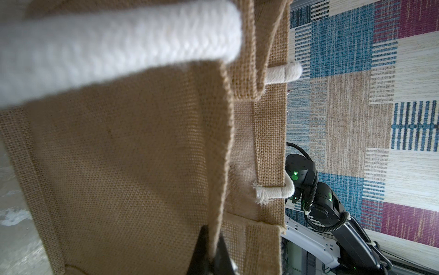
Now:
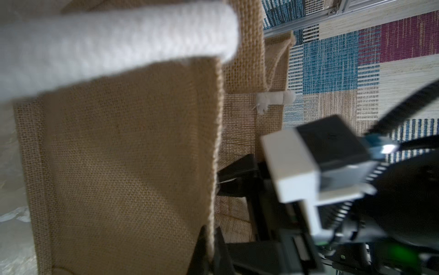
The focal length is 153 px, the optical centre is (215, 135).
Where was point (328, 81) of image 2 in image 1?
[338, 62]
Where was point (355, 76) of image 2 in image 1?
[369, 55]
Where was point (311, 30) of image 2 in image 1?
[320, 5]
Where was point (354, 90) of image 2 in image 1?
[368, 71]
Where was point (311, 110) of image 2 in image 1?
[319, 95]
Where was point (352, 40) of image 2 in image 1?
[367, 14]
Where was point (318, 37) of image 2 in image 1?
[328, 13]
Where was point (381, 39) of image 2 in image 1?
[401, 10]
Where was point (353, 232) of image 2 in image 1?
moved
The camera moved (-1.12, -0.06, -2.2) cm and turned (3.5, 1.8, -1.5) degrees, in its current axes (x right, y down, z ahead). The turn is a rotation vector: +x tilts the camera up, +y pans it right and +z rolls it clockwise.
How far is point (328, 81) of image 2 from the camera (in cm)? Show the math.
Same point in image 1: (338, 62)
Lens distortion: small, but non-square pixels can throw off triangulation
Depth ≈ 68.2 cm
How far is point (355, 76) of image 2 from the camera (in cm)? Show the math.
Same point in image 1: (369, 55)
Lens distortion: small, but non-square pixels can throw off triangulation
Depth ≈ 63.4 cm
